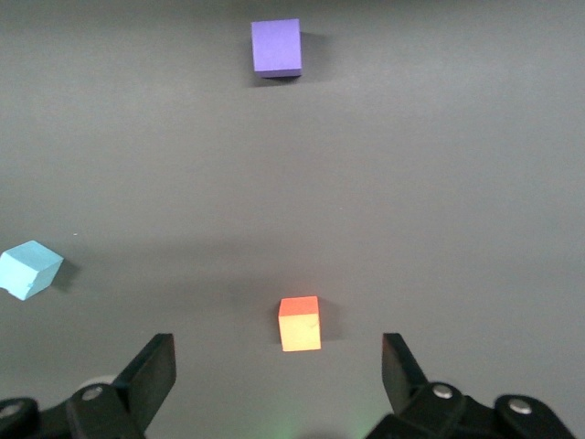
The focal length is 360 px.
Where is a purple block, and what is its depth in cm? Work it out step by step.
Location: (277, 37)
Edges: (252, 50), (300, 47)
Apparent size = sqrt((300 - 252)**2 + (50 - 47)**2) = 48 px
True size ~ 6.1 cm
Depth = focal length * true size / apparent size = 360 * 6.1 / 48 = 45.8 cm
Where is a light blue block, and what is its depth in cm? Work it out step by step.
Location: (29, 265)
Edges: (11, 293), (40, 244)
Apparent size = sqrt((40 - 11)**2 + (293 - 244)**2) = 57 px
True size ~ 8.5 cm
Depth = focal length * true size / apparent size = 360 * 8.5 / 57 = 53.7 cm
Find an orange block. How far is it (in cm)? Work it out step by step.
Location: (299, 311)
Edges: (297, 297), (301, 350)
Apparent size = sqrt((301 - 297)**2 + (350 - 297)**2) = 53 px
True size ~ 8.3 cm
Depth = focal length * true size / apparent size = 360 * 8.3 / 53 = 56.4 cm
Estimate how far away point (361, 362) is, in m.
0.617
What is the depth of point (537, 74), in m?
0.499
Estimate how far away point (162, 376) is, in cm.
14.1
